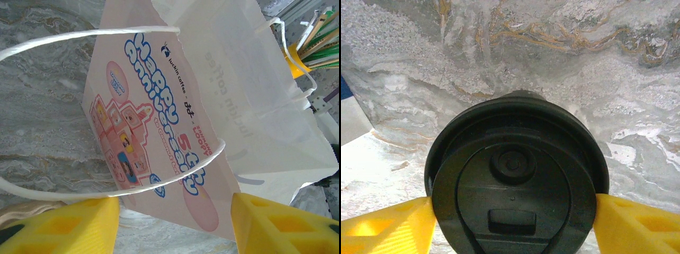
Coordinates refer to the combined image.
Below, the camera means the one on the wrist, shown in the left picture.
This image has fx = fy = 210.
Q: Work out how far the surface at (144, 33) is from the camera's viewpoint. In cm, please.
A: 14.9 cm, roughly.
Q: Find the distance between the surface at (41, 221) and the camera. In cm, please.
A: 6.6 cm or so.
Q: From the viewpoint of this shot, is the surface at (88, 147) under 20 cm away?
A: no
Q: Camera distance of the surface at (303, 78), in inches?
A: Depth: 28.8 in.
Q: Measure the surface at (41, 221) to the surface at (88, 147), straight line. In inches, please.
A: It's about 12.7 in.
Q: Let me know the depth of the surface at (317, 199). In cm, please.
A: I'd say 60.8 cm.
